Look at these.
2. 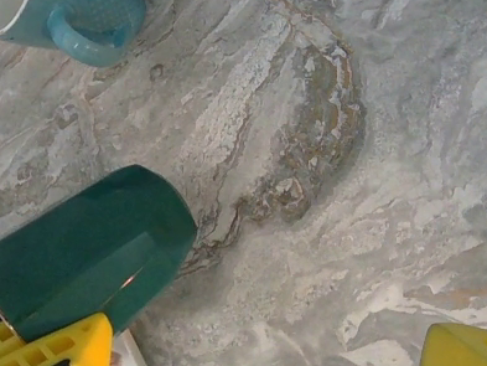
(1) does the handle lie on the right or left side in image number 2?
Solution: left
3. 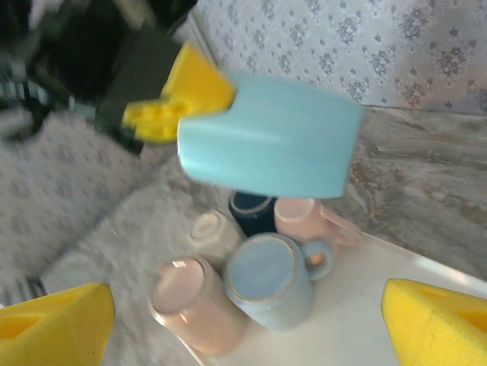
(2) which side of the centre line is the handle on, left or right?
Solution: right
